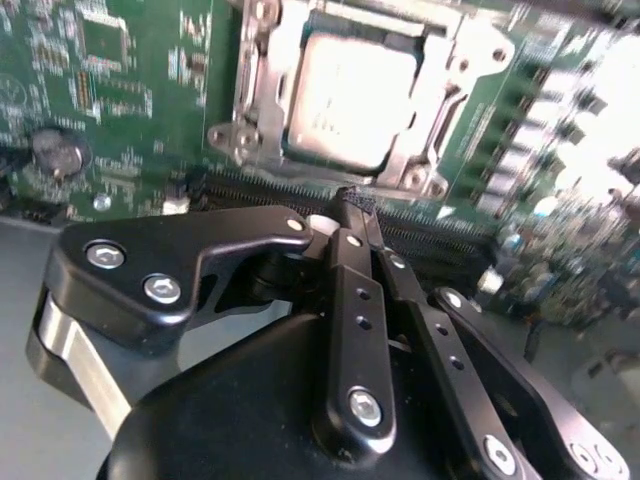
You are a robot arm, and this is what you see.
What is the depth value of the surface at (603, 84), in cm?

I'd estimate 14.2 centimetres.

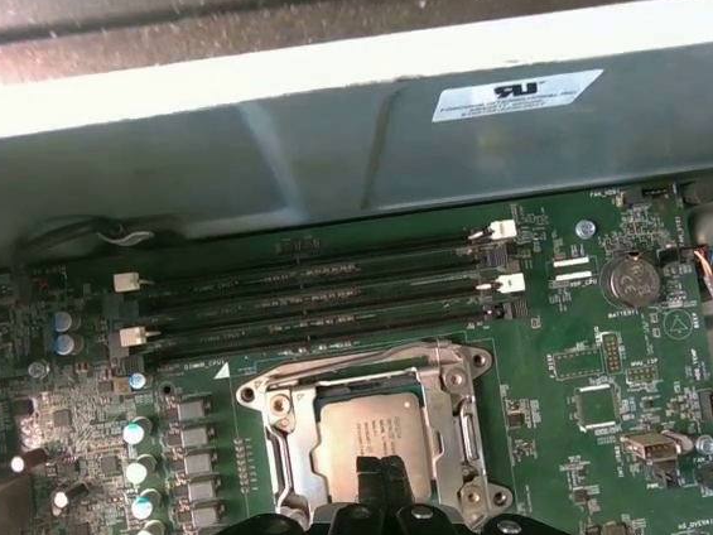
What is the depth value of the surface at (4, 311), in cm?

I'd estimate 19.8 centimetres.

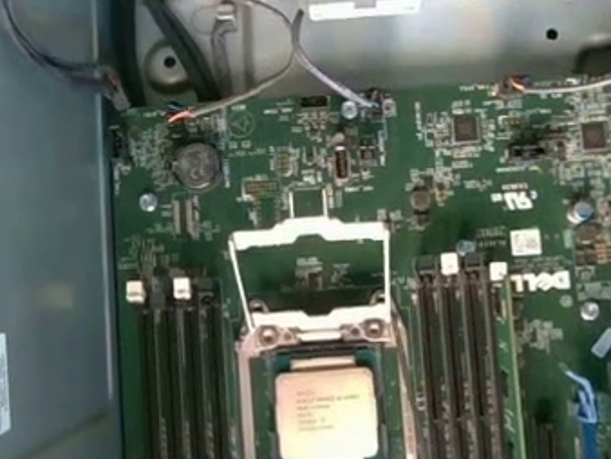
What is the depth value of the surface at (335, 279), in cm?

I'd estimate 32.4 centimetres.

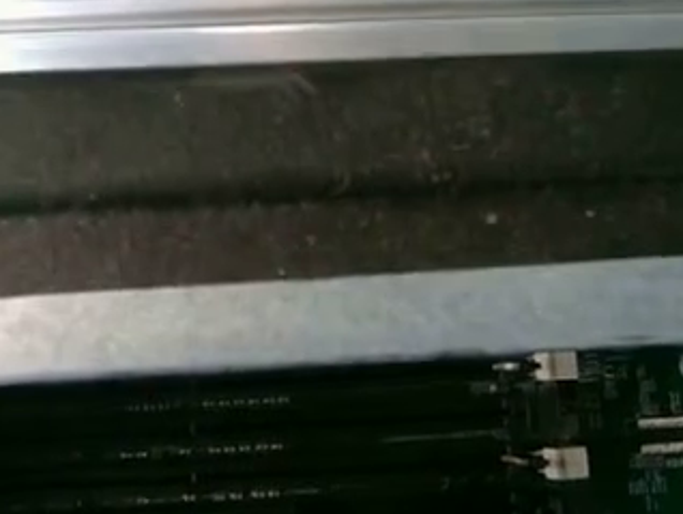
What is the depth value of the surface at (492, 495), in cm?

I'd estimate 19.8 centimetres.

